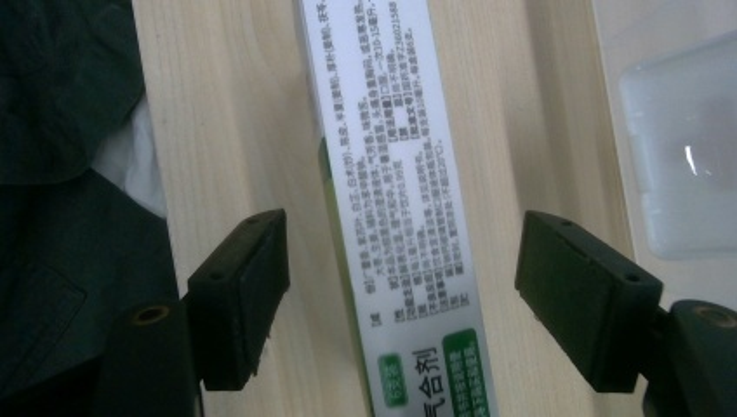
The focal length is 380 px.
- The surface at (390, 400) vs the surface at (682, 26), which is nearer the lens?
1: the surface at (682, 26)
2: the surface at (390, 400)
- 2
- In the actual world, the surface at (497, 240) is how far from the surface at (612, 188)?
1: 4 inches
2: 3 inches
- 2
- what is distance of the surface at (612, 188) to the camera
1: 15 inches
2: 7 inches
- 2
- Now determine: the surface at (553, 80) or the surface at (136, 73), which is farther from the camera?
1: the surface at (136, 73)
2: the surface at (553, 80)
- 1
